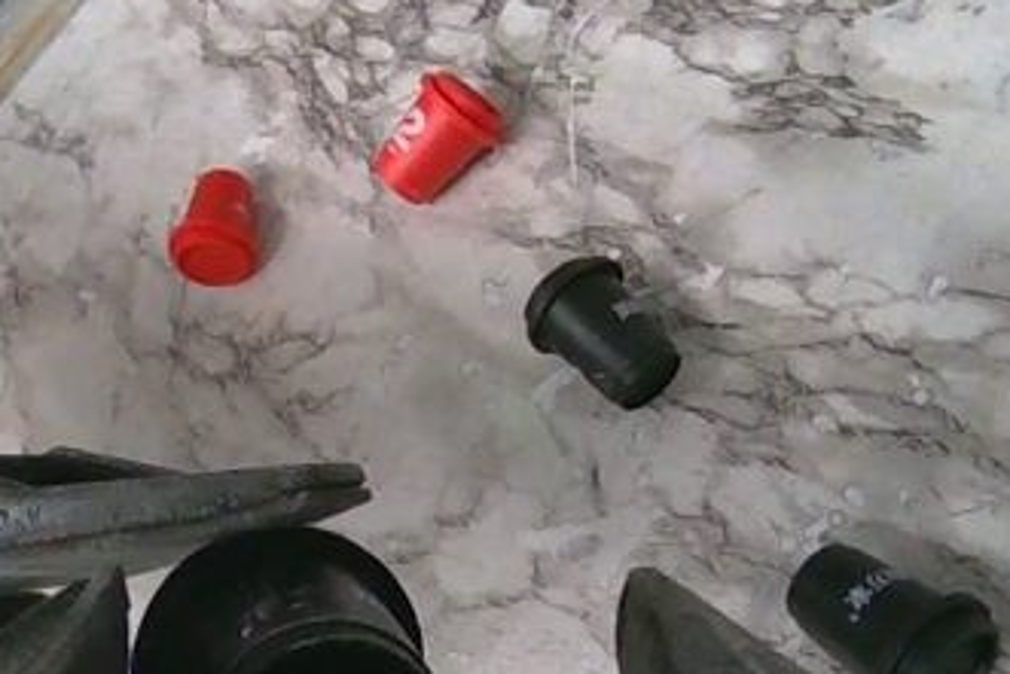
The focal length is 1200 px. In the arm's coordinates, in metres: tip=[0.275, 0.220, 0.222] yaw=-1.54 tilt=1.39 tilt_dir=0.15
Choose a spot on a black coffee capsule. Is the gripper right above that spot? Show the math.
Black coffee capsule: at (923, 648)
Where the gripper would land: (345, 609)
Offset right in the image ≈ 0.039 m
Offset up in the image ≈ 0.037 m (measured parallel to the ground, though from here the point appears below the landing spot)
Image right, in the arm's axes = (cos(yaw), sin(yaw)) = (cos(-1.54), sin(-1.54)) = (0.031, -1.000)
Image up, in the arm's axes = (-sin(yaw), cos(yaw)) = (1.000, 0.031)
Move = offset right * image right + offset up * image up = 0.039 * (0.031, -1.000) + 0.037 * (1.000, 0.031) = (0.038, -0.038) m
New position = tip + move = (0.275, 0.220) + (0.038, -0.038) = (0.313, 0.182) m
Length of the move = sqrt(0.038^2 + (-0.038)^2) = 0.054 m
Lined up (within 0.02 m)? 0.054 >= 0.02, so no
